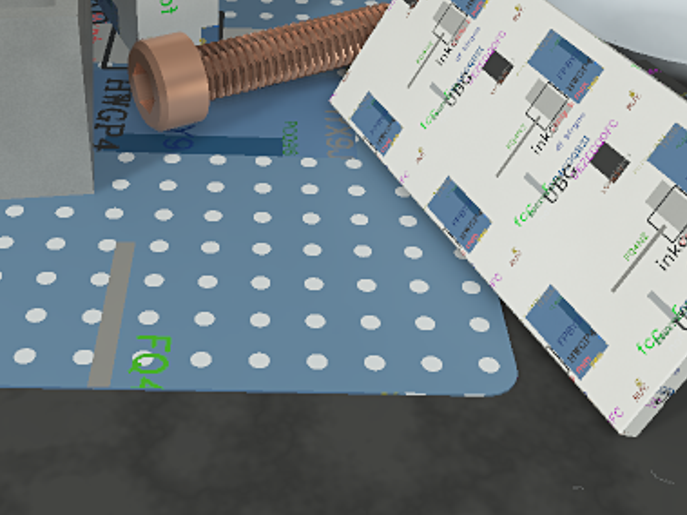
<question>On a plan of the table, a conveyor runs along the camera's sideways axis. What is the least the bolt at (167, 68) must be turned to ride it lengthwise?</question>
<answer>Approximately 32°</answer>
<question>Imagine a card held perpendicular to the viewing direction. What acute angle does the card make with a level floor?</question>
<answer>Approximately 50°</answer>
